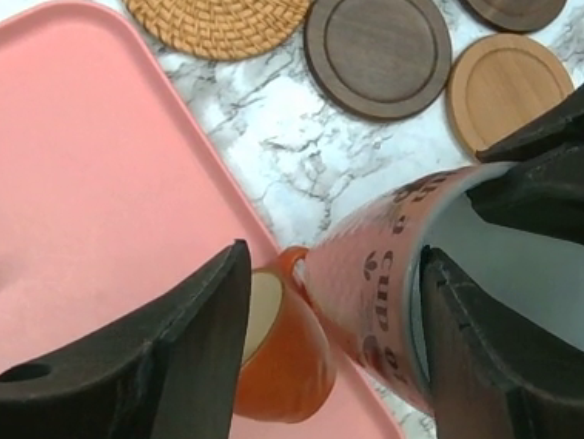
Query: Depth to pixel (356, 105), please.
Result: Around 0.33 m
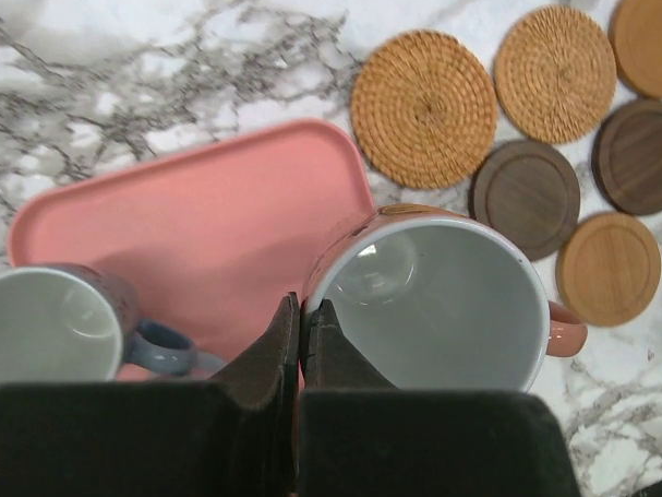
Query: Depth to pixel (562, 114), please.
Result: Around 0.32 m
